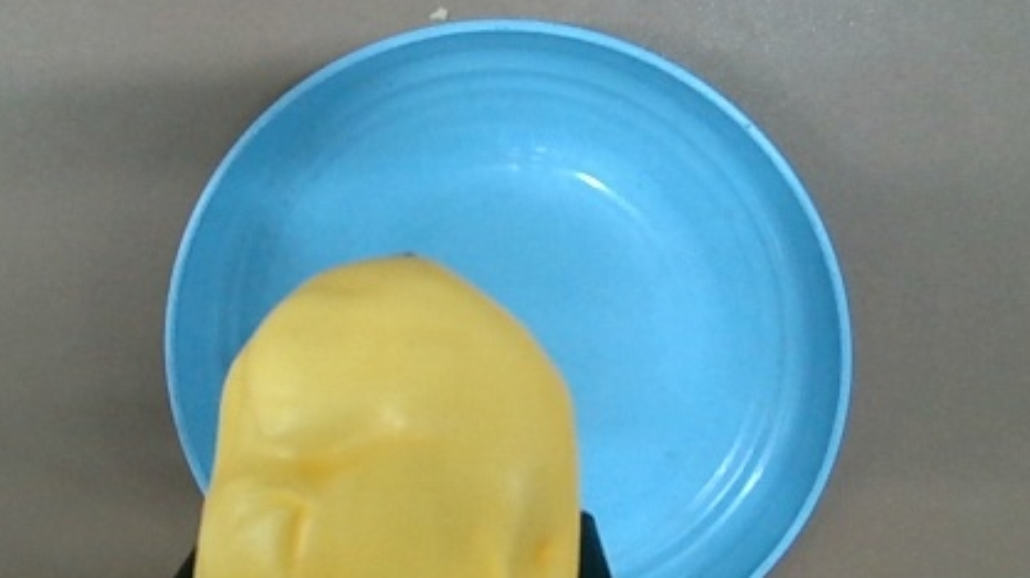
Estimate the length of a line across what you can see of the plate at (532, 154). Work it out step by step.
Actual size ~ 19.0 cm
Opposite edges: (197, 202), (847, 383)
Size in pixels = sqrt((847 - 197)**2 + (383 - 202)**2) = 675 px
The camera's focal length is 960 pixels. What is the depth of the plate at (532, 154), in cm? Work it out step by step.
Distance = focal length * actual size / size in pixels = 960 * 19.0 / 675 = 27.0 cm
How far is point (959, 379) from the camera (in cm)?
28.7
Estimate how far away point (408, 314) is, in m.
0.127
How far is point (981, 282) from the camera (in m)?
0.282
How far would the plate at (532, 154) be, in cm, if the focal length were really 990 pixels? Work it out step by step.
Distance = focal length * actual size / size in pixels = 990 * 19.0 / 675 = 27.9 cm
